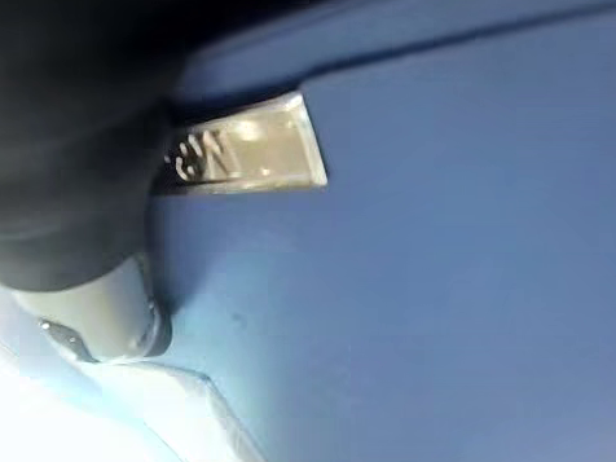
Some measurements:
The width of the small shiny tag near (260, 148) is 13 millimeters.
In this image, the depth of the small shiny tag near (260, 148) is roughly 60 millimeters.
